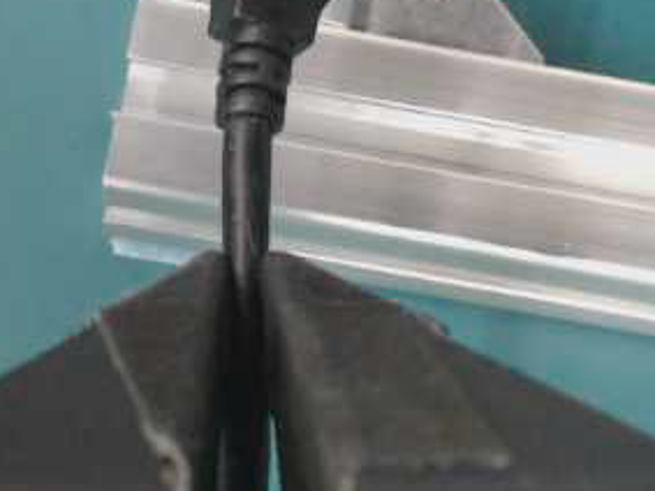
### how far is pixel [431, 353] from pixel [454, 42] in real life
Around 113 mm.

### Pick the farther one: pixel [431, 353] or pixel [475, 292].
Pixel [475, 292] is more distant.

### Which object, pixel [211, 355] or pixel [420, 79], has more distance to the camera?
Pixel [420, 79] is further away.

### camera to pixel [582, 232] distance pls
215 mm or so.

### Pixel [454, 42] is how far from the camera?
224 mm or so.

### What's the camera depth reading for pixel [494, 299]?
I'd estimate 236 mm.

